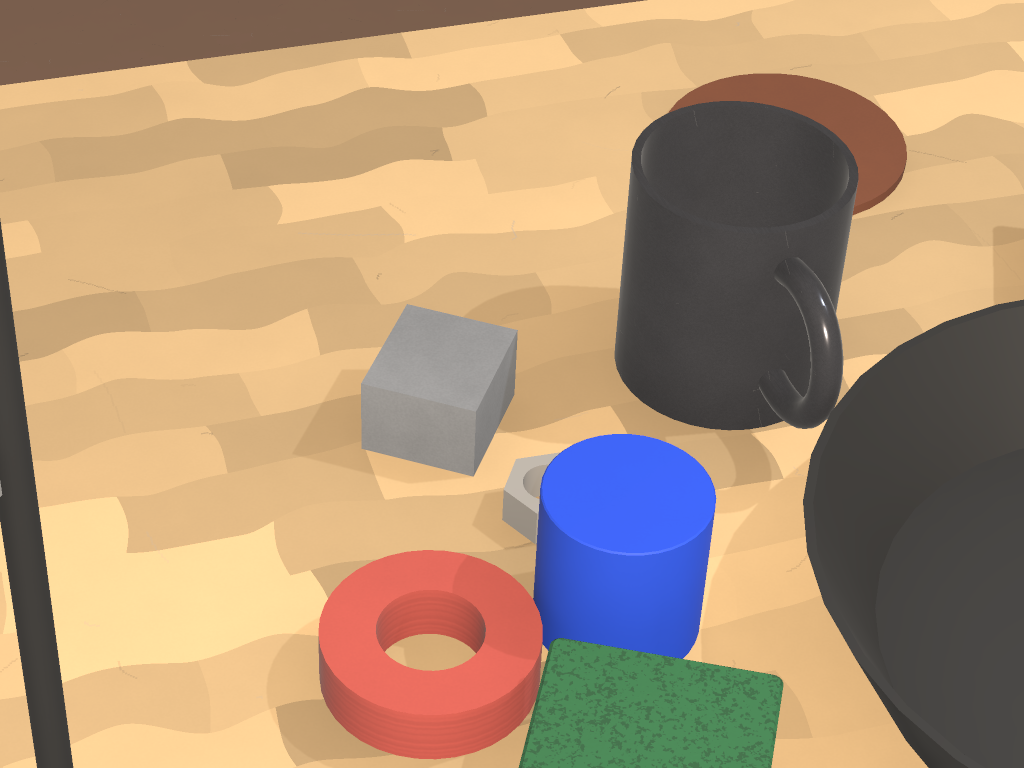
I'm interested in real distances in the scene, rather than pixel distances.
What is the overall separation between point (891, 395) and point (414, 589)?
16.6 cm

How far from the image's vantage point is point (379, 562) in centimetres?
68.9

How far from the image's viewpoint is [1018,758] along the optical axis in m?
0.661

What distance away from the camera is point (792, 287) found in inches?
28.19

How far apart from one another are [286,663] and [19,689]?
7.8 centimetres

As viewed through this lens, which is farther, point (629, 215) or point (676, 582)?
point (629, 215)

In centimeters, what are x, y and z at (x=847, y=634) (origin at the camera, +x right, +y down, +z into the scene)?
(9.3, 6.9, 63.9)

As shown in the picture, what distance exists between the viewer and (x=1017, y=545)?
727 mm

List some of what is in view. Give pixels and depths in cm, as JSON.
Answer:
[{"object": "mug", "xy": [735, 284], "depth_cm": 72.8}, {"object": "cylinder", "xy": [624, 545], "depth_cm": 65.0}]

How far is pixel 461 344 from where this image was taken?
753 millimetres

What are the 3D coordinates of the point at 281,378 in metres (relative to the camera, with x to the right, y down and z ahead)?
(-0.078, -0.002, 0.780)

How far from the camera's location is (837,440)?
704 millimetres

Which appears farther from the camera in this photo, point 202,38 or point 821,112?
point 202,38

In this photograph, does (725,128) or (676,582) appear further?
(725,128)

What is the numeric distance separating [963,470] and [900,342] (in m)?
0.071

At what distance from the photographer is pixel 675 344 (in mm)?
752

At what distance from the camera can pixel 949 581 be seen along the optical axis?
2.341 feet

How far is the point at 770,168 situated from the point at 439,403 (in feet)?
0.475
